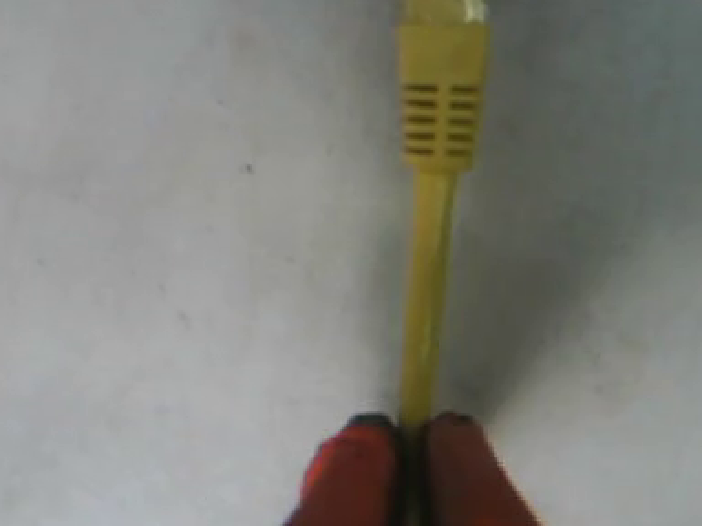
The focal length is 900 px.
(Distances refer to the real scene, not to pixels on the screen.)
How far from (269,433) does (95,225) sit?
0.131 feet

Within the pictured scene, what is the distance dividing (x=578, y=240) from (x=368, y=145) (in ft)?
0.111

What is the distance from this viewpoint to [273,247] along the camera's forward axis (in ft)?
0.435

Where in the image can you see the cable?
[441,117]

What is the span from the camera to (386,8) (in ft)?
0.412

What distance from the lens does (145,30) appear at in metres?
0.127

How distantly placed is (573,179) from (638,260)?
1.6cm

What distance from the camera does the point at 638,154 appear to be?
0.420 feet

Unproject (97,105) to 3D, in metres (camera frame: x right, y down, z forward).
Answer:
(-0.036, -0.022, 0.130)

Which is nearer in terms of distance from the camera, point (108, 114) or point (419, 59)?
point (419, 59)

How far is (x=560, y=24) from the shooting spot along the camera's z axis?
0.125m

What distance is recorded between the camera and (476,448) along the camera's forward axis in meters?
0.104

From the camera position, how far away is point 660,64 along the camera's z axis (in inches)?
4.95

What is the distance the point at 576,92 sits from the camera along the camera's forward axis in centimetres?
12.7

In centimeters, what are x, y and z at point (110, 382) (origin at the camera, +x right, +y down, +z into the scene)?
(-3.6, 1.8, 13.7)

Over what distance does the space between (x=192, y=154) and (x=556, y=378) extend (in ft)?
0.207
